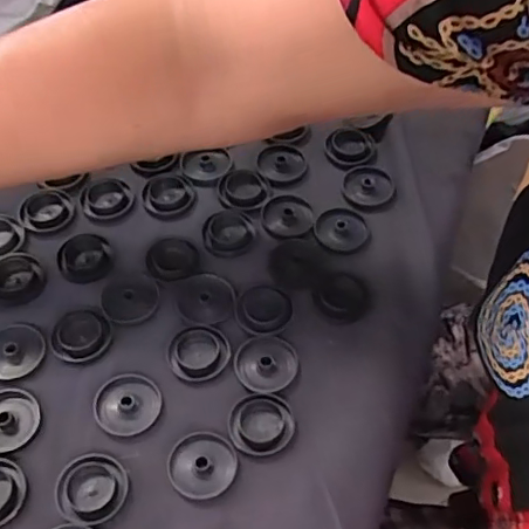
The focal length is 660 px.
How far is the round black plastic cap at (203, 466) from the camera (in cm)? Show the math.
Edges: (168, 466), (238, 466)
True size: about 3.4 cm
Size in pixels = 238 - 168 = 70 px
Distance from the camera = focal length * true size / size in pixels = 660 * 3.4 / 70 = 32.1 cm
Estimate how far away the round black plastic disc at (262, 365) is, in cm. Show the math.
Edges: (234, 365), (299, 365)
True size: about 3.5 cm
Size in pixels = 299 - 234 = 65 px
Distance from the camera = focal length * true size / size in pixels = 660 * 3.5 / 65 = 35.5 cm
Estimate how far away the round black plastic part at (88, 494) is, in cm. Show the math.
Edges: (55, 489), (129, 489)
True size: about 3.5 cm
Size in pixels = 129 - 55 = 74 px
Distance from the camera = focal length * true size / size in pixels = 660 * 3.5 / 74 = 31.2 cm
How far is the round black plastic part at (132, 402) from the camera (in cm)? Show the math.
Edges: (94, 406), (163, 406)
True size: about 3.6 cm
Size in pixels = 163 - 94 = 69 px
Distance from the camera = focal length * true size / size in pixels = 660 * 3.6 / 69 = 34.4 cm
